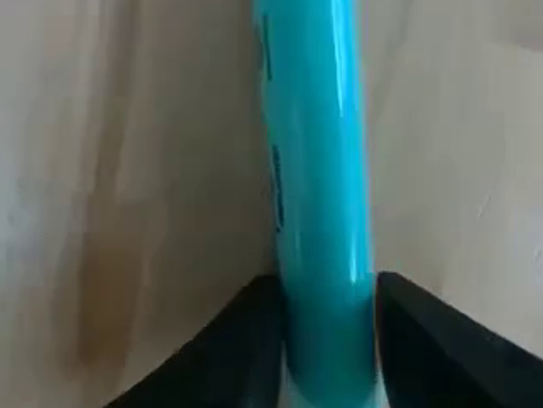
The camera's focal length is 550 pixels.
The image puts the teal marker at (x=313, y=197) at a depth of 9.0 centimetres.
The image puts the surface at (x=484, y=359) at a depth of 7.0 centimetres.
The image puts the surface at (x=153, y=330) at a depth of 9.9 centimetres.
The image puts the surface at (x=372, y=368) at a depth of 9.6 centimetres.
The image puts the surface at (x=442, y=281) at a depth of 11.4 centimetres.
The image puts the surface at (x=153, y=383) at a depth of 6.4 centimetres.
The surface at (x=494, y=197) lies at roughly 11.7 centimetres from the camera.
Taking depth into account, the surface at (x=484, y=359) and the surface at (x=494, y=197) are 5.6 centimetres apart.
